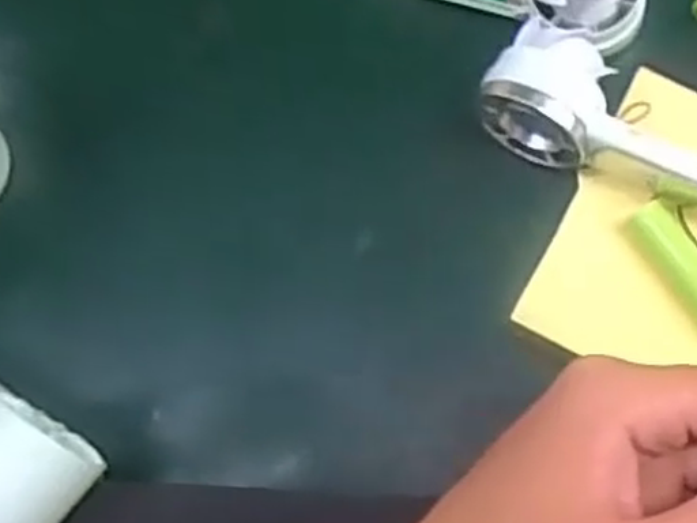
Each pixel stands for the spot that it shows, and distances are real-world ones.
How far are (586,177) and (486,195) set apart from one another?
35 mm

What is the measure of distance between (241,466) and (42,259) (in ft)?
0.32

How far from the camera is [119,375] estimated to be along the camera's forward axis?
355 mm

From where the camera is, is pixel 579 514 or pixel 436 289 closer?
pixel 579 514

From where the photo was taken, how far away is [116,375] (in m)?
0.35

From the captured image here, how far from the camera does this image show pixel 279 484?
0.34m

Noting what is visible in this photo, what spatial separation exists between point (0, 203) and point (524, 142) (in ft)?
0.58

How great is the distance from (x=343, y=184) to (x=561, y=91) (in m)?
0.09

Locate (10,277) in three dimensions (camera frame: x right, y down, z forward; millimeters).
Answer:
(-107, 6, 375)

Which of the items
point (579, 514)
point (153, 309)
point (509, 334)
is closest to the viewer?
point (579, 514)

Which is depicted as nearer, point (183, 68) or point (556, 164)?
point (556, 164)

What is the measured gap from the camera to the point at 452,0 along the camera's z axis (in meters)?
0.35

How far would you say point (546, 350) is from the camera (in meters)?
0.32

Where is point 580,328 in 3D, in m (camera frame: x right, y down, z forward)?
(0.076, 0.022, 0.319)

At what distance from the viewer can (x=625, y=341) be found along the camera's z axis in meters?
0.32

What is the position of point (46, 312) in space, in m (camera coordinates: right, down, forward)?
(-0.094, 0.018, 0.367)

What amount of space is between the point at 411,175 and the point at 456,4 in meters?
0.06

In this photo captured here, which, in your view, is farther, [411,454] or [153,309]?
[153,309]

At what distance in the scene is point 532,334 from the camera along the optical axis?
1.050ft

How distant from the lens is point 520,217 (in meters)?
0.33

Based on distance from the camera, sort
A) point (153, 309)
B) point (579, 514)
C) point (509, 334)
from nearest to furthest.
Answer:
point (579, 514)
point (509, 334)
point (153, 309)

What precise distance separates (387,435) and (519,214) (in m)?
0.09

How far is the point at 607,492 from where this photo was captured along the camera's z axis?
0.785 feet
